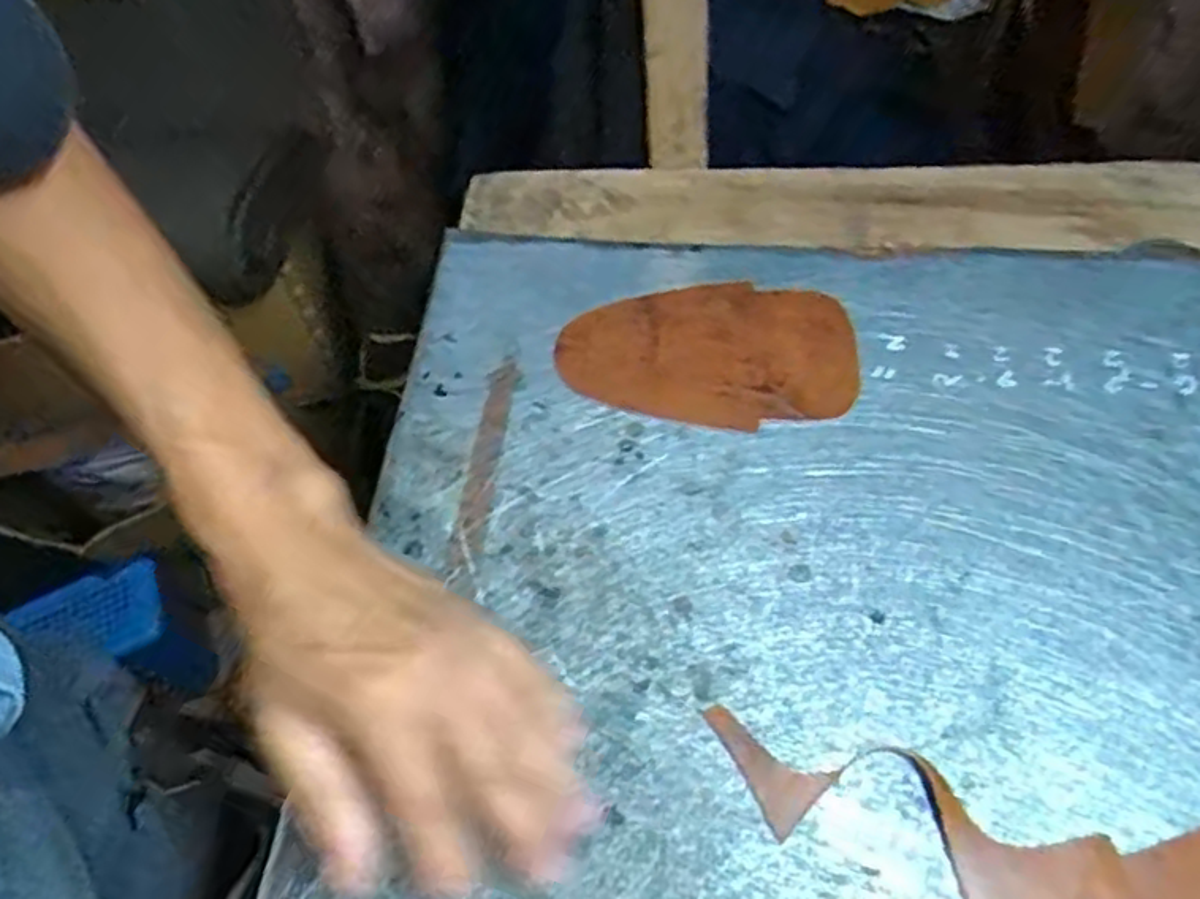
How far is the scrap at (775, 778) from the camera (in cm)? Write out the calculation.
Opposite edges: (702, 710), (812, 806)
Physical size ≈ 6.0 cm
Apparent size = √((812 − 702)² + (806 − 710)²) = 146 px
Focal length ≈ 930 px
Depth = focal length × physical size ÷ apparent size = 930 × 6.0 ÷ 146 = 38.2 cm
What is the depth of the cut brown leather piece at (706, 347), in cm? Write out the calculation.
Opposite edges: (553, 357), (859, 357)
Physical size ≈ 17.0 cm
Apparent size = 859 − 553 = 306 px
Depth = focal length × physical size ÷ apparent size = 930 × 17.0 ÷ 306 = 51.7 cm
